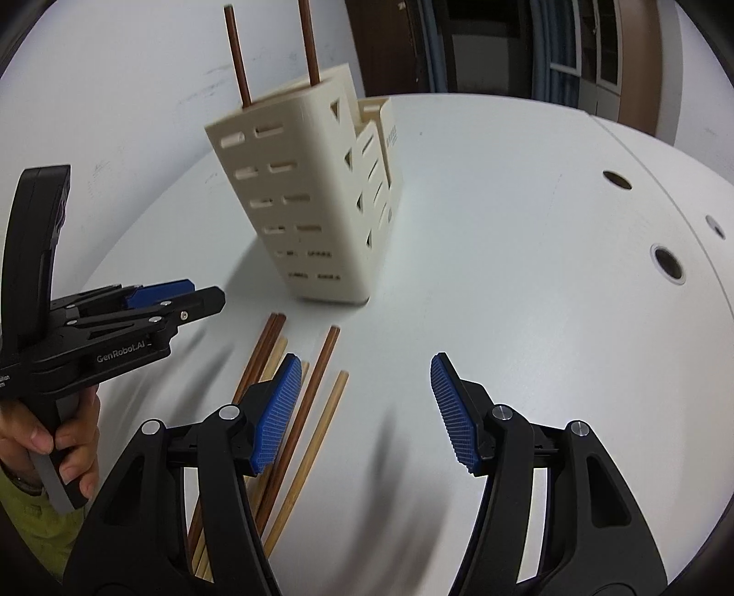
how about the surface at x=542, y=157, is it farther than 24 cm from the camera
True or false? True
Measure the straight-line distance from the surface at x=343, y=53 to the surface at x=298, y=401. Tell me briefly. About 215.1 cm.
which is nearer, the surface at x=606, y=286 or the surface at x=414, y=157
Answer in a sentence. The closer one is the surface at x=606, y=286.
